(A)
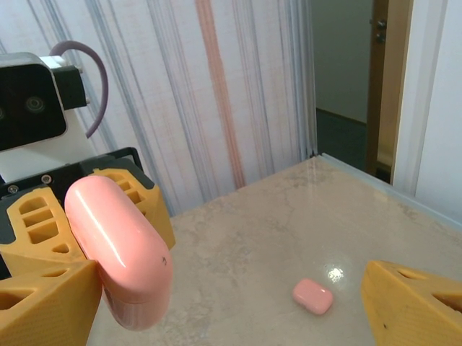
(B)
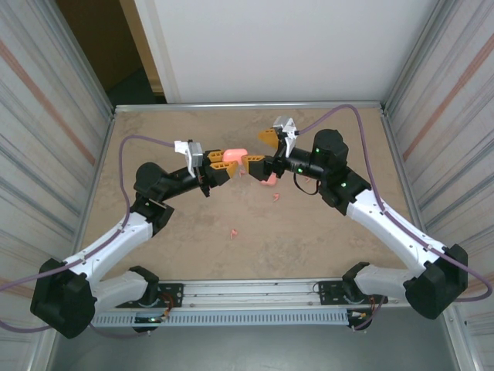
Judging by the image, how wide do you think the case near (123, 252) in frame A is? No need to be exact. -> 2 cm.
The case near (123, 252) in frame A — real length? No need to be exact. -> 6 cm.
